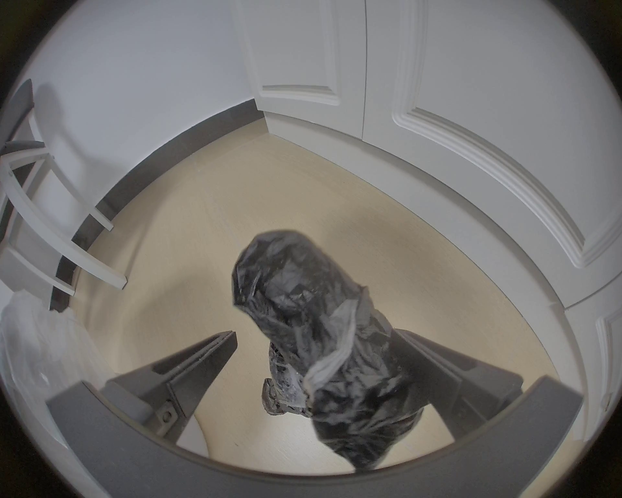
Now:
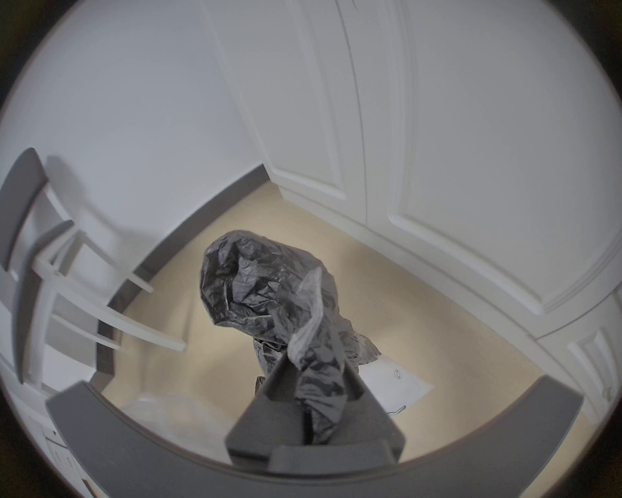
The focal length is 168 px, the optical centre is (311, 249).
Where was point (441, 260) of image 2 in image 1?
[459, 177]
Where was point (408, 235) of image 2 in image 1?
[416, 141]
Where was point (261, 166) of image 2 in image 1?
[252, 100]
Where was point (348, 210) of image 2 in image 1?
[340, 121]
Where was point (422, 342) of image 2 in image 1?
[425, 299]
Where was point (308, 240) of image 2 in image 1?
[288, 168]
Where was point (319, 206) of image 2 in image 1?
[306, 130]
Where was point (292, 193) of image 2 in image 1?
[278, 122]
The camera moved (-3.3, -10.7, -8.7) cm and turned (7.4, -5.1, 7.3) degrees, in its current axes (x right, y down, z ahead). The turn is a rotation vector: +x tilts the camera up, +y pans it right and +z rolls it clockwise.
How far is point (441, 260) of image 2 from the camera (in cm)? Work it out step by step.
Match in image 1: (459, 177)
Lens distortion: too large to triangulate
Depth by eye: about 23.2 cm
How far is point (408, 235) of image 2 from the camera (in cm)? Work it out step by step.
Match in image 1: (416, 141)
Lens distortion: too large to triangulate
Depth by eye: about 26.1 cm
